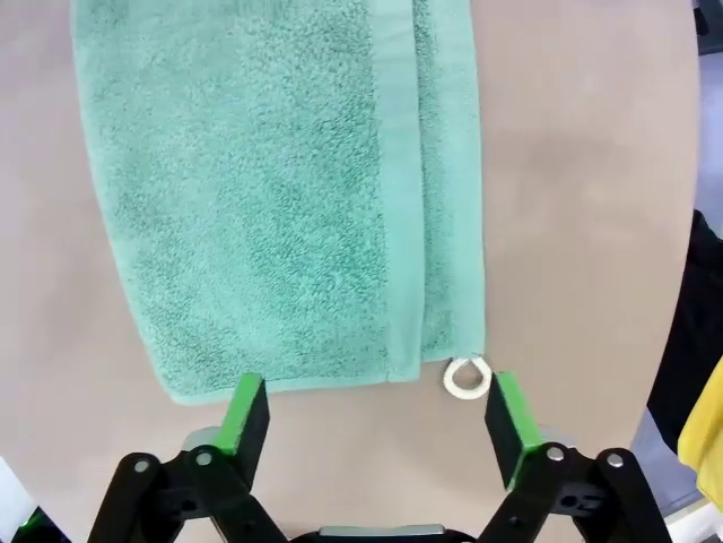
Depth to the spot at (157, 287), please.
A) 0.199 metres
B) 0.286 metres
A
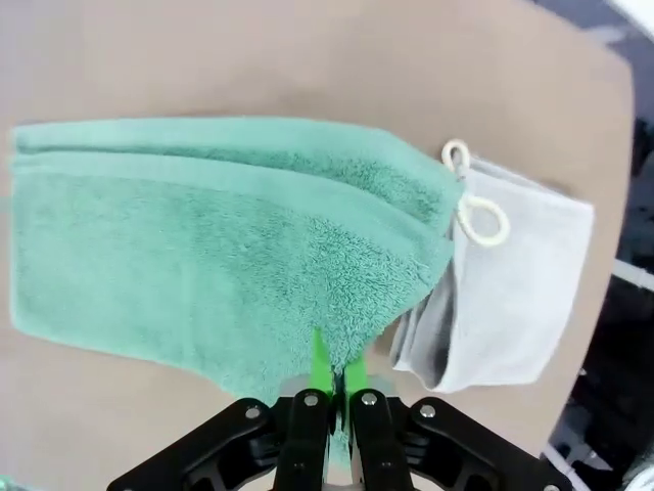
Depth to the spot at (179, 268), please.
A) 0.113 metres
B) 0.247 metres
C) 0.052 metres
B
